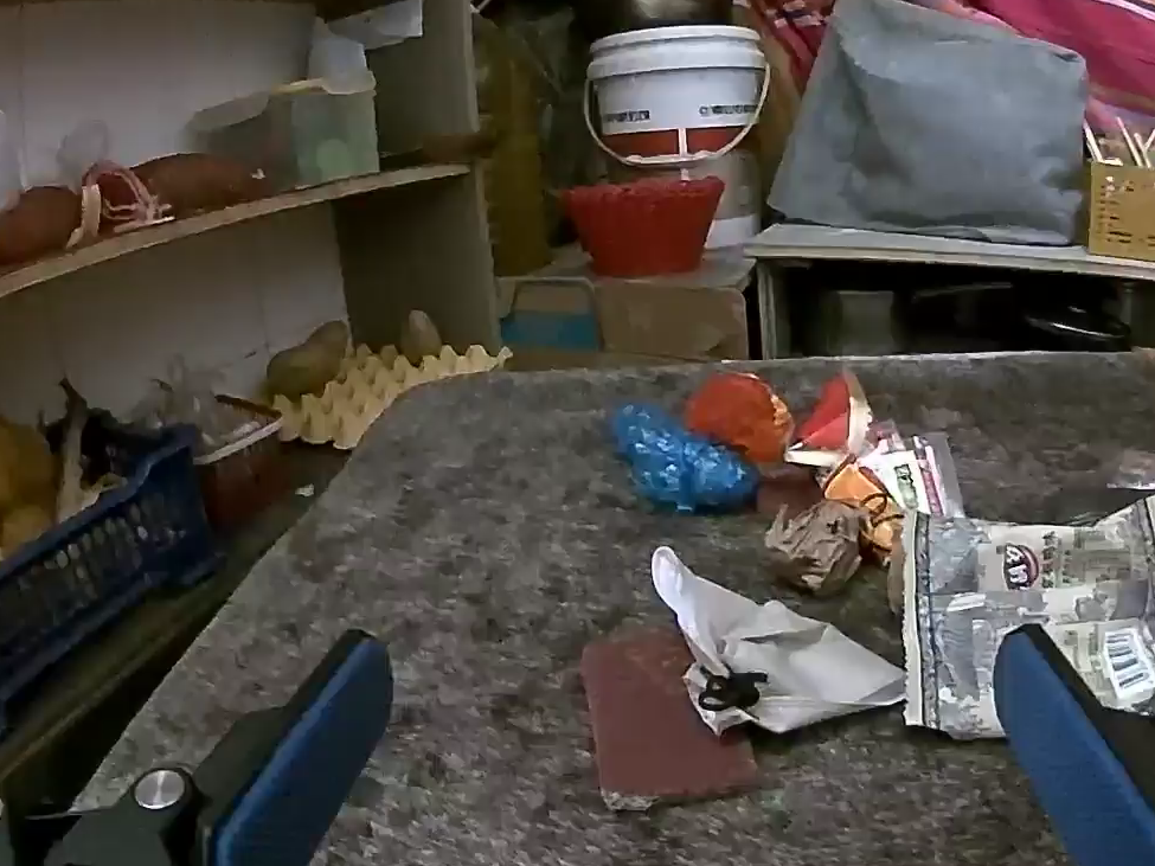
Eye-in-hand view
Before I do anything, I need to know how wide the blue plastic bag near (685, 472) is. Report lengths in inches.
approx. 1.8 in

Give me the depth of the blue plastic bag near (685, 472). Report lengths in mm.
approx. 411 mm

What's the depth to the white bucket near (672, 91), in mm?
approx. 1073 mm

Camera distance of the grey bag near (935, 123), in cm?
approx. 94.0 cm

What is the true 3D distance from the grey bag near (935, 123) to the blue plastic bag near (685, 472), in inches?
approx. 31.0 in

